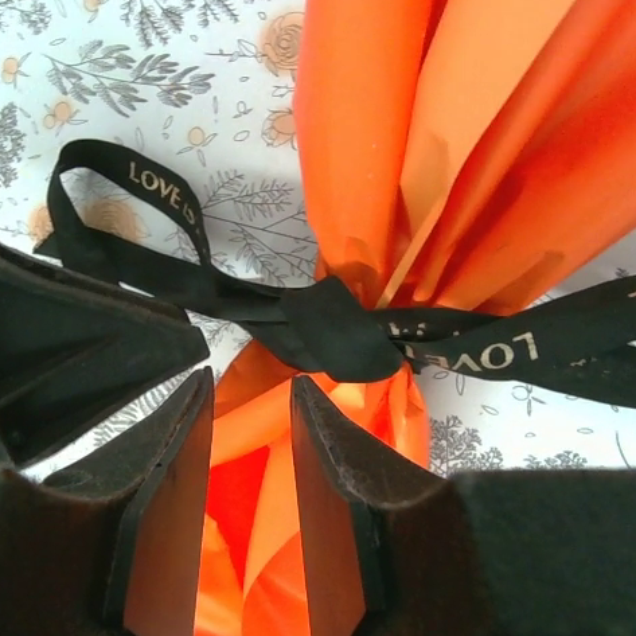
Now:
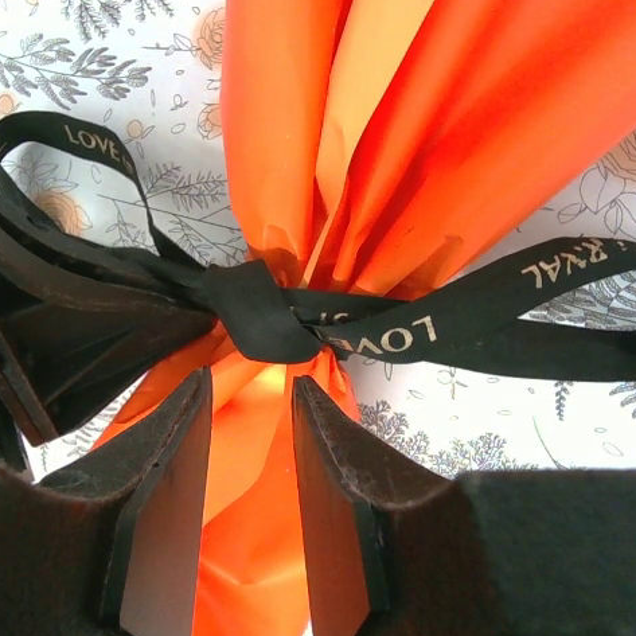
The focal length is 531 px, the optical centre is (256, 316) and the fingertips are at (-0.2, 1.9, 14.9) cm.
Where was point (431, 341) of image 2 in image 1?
[531, 359]
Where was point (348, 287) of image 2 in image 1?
[432, 301]
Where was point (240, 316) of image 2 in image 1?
[317, 330]
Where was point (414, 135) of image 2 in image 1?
[517, 145]
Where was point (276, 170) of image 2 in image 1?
[358, 178]
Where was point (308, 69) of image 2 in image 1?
[397, 71]
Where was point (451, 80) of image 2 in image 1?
[563, 84]
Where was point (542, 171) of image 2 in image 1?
out of view
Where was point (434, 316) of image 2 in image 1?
[536, 333]
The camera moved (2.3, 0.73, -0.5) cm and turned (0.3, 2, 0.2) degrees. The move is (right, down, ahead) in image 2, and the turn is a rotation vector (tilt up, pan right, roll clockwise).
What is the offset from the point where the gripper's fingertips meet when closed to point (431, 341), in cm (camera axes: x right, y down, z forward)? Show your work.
In image 1: (531, 359)
Lens distortion: small
With the camera's turn undone = (531, 359) rotated by (-0.3, -2, -0.2) degrees = (508, 360)
Parallax in x = 508 - 431 = 77 px
Pixels from centre = 508 - 256 = 252 px
Depth = (focal length × move right - pixels from centre × move ahead) / parallax = (531 × 2.3 - 252 × (-0.5)) / 77 = (1221.3 - (-126)) / 77 = 1347.3 / 77 = 17.5 cm
Right of the camera = (x - centre x) × depth / focal length = (431 - 256) × 17.5 / 531 = 5.8 cm
Down from the camera = (y - centre y) × depth / focal length = (341 - 316) × 17.5 / 531 = 0.8 cm
From the fingertips = (right, down, depth) - fingertips = (5.8, 0.8, 17.5) - (-0.2, 1.9, 14.9) = (6.0, -1.1, 2.6) cm
Between the fingers? no
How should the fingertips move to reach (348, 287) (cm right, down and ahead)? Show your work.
In image 1: (432, 301)
Lens distortion: small
With the camera's turn undone = (432, 301) rotated by (-0.3, -2, -0.2) degrees = (412, 303)
Parallax in x = 412 - 348 = 64 px
Pixels from centre = 412 - 256 = 156 px
Depth = (focal length × move right - pixels from centre × move ahead) / parallax = (531 × 2.3 - 156 × (-0.5)) / 64 = (1221.3 - (-78)) / 64 = 1299.3 / 64 = 20.3 cm
Right of the camera = (x - centre x) × depth / focal length = (348 - 256) × 20.3 / 531 = 3.5 cm
Down from the camera = (y - centre y) × depth / focal length = (287 - 316) × 20.3 / 531 = -1.1 cm
From the fingertips = (right, down, depth) - fingertips = (3.5, -1.1, 20.3) - (-0.2, 1.9, 14.9) = (3.7, -3.0, 5.4) cm
Between the fingers? no
